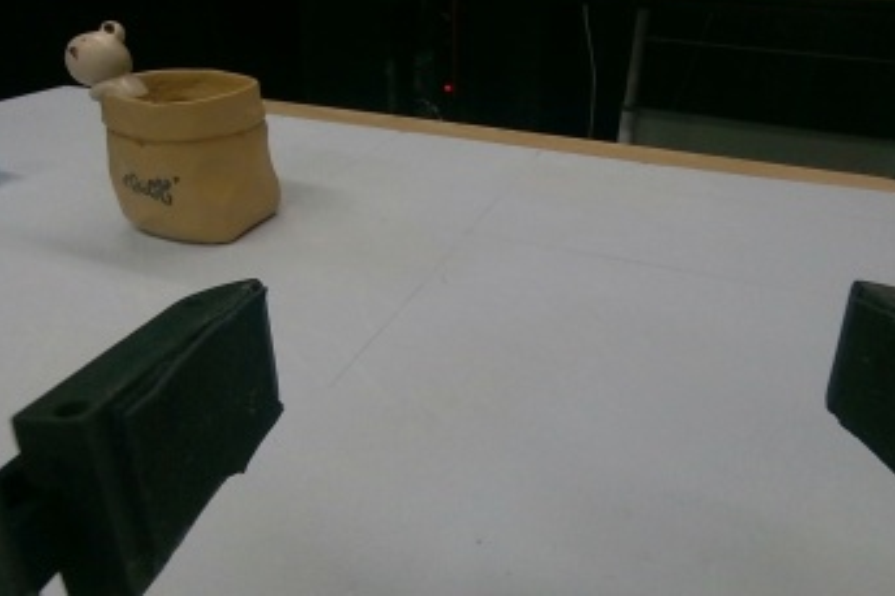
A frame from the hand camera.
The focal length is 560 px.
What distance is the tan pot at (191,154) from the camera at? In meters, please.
0.274 m
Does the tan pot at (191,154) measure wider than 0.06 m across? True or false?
True
